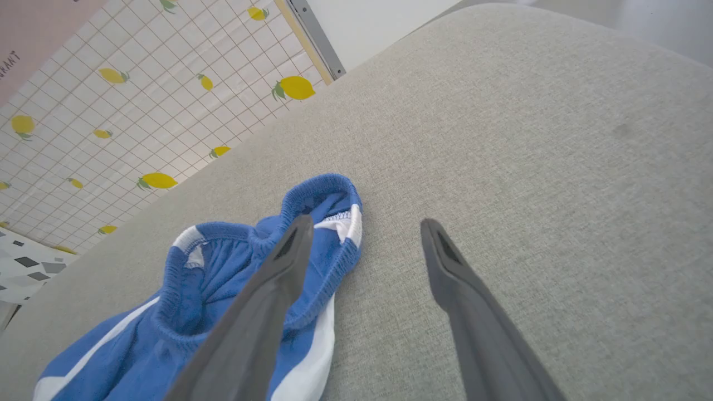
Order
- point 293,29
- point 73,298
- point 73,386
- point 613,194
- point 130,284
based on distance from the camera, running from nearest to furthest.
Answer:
point 613,194 < point 73,386 < point 130,284 < point 73,298 < point 293,29

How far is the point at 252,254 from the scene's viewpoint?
20.2 cm

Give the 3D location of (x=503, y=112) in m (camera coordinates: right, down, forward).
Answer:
(0.111, -0.065, 0.206)

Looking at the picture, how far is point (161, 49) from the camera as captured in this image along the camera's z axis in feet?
2.247

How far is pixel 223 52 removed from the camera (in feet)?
2.370

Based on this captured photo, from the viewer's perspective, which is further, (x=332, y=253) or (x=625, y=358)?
(x=332, y=253)

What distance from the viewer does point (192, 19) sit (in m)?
0.657

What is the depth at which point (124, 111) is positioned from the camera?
0.759m

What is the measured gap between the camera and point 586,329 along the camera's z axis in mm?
119

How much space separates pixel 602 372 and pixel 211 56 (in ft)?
2.964

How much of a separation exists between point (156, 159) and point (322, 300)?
979 millimetres

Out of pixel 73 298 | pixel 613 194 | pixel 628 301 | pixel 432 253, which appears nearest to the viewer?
pixel 432 253

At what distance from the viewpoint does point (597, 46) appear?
0.673 feet

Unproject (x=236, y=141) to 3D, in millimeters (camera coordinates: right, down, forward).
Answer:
(-393, -188, 903)

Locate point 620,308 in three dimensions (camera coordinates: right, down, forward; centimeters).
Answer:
(11.6, 4.8, 11.7)

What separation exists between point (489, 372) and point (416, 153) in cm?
17.9

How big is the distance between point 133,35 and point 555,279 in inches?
36.83

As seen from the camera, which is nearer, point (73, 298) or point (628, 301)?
point (628, 301)

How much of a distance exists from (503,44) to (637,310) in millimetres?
246

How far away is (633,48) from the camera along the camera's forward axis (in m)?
0.189

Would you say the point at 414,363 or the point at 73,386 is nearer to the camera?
the point at 414,363

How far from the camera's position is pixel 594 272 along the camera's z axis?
0.127 metres

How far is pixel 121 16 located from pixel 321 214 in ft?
2.643
